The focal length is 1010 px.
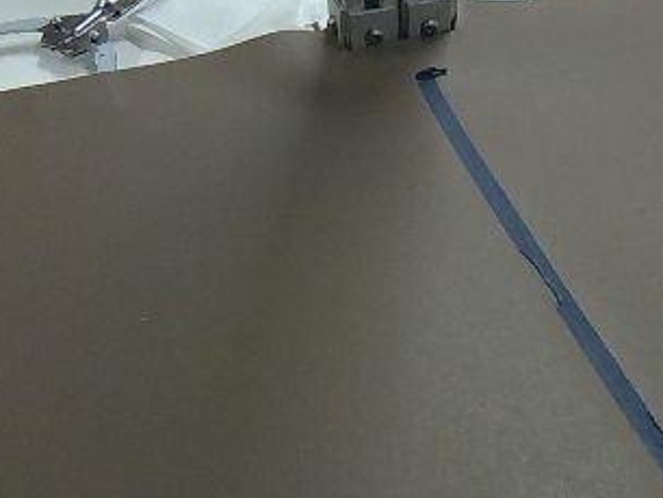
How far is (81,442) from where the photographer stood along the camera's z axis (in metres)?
0.392

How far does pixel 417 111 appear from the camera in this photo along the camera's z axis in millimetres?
534

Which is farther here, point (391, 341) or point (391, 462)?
point (391, 341)

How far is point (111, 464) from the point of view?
0.384 meters

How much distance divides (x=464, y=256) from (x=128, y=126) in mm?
193

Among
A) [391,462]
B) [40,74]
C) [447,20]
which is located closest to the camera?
[391,462]

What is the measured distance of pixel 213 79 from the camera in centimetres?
56.2

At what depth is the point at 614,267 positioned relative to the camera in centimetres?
44.2

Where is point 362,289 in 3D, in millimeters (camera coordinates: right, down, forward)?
(14, 18, 442)

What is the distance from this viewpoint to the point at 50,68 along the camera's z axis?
75.1 centimetres

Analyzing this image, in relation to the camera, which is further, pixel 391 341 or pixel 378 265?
pixel 378 265

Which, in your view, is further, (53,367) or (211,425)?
(53,367)

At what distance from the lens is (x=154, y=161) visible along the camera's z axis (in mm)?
514

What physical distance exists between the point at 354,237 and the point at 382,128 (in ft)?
0.271

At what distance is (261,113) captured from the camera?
538 millimetres

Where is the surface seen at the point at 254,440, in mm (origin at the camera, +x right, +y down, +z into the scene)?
(-29, 73, 387)

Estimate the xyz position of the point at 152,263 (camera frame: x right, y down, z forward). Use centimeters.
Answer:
(-7.8, 0.7, 46.2)

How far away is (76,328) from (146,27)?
1.277ft

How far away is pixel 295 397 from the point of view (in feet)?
1.316

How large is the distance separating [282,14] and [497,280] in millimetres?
395

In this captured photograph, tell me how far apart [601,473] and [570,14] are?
32.7 centimetres

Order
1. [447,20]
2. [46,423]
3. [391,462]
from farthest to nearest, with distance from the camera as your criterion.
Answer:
[447,20], [46,423], [391,462]

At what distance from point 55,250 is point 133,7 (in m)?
0.365
